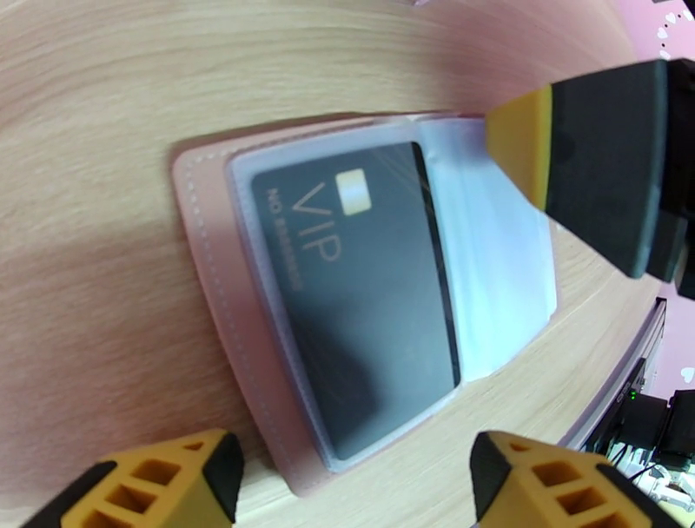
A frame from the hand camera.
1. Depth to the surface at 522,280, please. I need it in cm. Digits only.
14.5
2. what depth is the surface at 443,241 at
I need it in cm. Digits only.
11.6
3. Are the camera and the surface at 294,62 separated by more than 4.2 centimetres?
yes
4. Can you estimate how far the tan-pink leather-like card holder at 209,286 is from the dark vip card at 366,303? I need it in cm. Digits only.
4.2
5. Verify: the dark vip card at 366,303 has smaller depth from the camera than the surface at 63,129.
no
